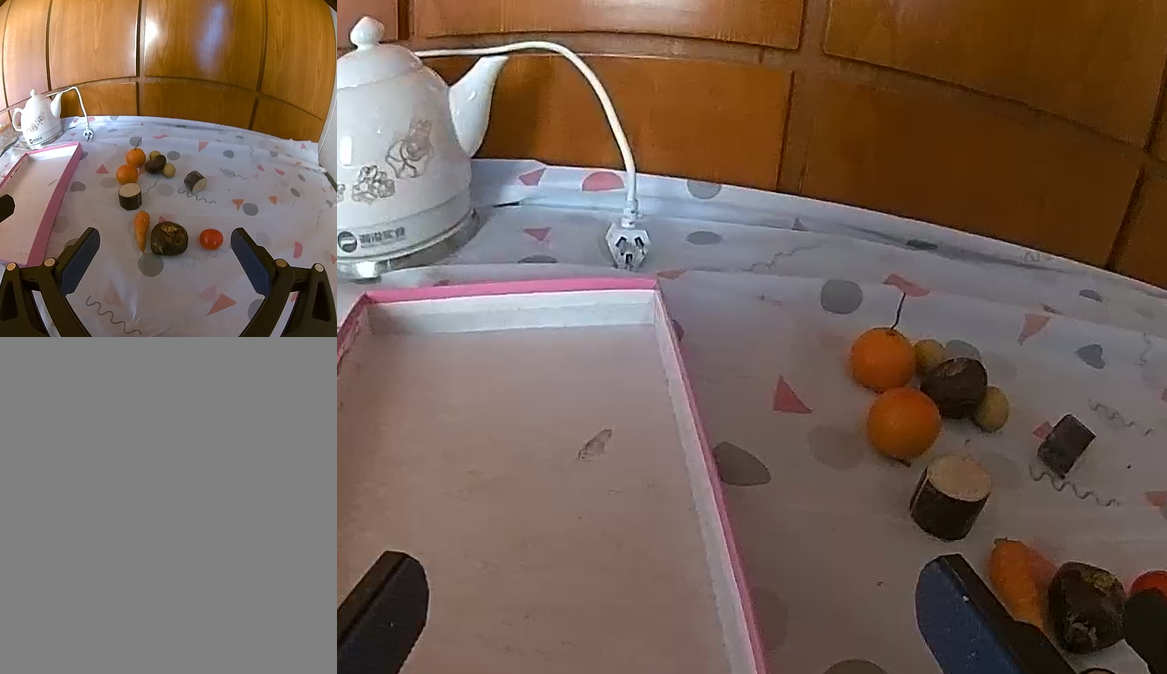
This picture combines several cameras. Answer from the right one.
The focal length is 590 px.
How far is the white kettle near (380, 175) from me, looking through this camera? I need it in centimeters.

34.5 cm.

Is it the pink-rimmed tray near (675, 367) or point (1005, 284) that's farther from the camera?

Point (1005, 284).

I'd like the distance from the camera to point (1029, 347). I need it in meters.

0.433 m.

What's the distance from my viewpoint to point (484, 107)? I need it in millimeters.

401 mm.

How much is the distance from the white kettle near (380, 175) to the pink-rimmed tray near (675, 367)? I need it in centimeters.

26.5 cm.

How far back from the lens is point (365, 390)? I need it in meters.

0.267 m.

